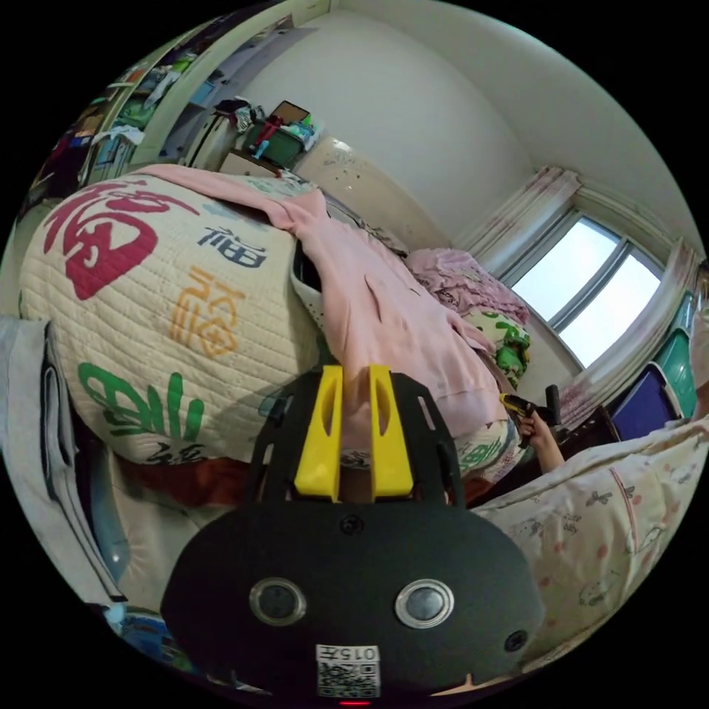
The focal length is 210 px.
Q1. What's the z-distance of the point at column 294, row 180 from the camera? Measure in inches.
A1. 65.7 in

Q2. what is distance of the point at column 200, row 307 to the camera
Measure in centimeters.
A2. 17.4 cm

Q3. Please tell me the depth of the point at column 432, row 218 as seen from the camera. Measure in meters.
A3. 2.849 m

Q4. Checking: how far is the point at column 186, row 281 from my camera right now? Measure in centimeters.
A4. 16.6 cm

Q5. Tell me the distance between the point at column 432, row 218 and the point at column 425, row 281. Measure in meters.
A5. 2.157 m

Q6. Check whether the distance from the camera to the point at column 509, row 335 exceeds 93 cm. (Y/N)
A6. Y

